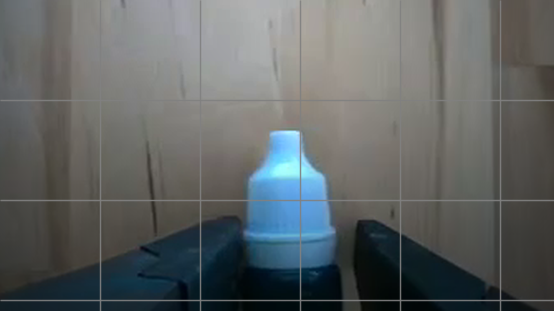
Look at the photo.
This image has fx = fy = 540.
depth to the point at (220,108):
97 mm
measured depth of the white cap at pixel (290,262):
84 mm
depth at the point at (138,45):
96 mm
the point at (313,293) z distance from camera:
85 mm
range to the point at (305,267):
84 mm
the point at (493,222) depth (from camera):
102 mm
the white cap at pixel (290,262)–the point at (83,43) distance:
53 mm
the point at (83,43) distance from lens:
95 mm
